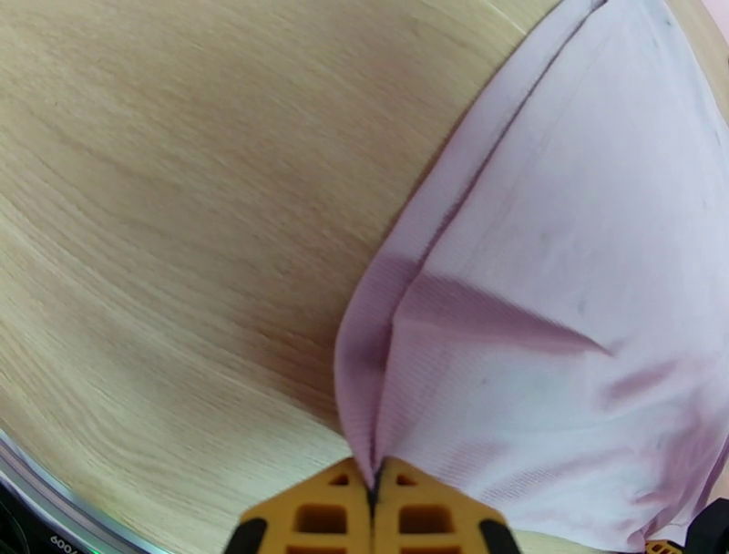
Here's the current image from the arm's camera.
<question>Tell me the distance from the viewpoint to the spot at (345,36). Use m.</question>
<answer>0.114 m</answer>
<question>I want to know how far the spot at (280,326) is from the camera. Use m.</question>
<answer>0.118 m</answer>
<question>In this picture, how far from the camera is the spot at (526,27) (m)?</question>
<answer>0.132 m</answer>
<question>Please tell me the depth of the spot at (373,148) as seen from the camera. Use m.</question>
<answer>0.120 m</answer>
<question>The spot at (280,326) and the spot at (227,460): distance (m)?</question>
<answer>0.053 m</answer>
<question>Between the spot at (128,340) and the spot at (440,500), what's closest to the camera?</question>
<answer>the spot at (440,500)</answer>
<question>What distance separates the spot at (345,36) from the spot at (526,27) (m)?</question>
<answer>0.088 m</answer>
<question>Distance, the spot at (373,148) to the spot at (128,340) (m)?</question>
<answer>0.103 m</answer>
